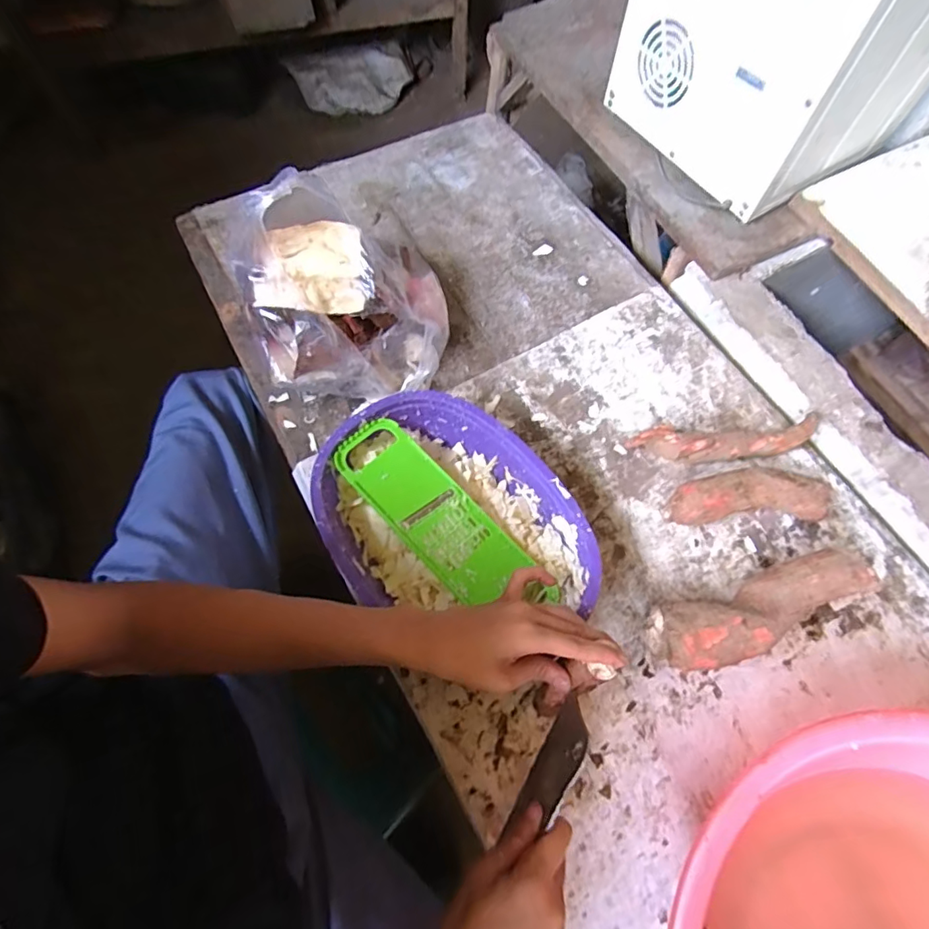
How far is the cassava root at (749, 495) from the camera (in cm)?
58.2
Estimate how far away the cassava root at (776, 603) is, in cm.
51.8
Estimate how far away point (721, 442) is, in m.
0.59
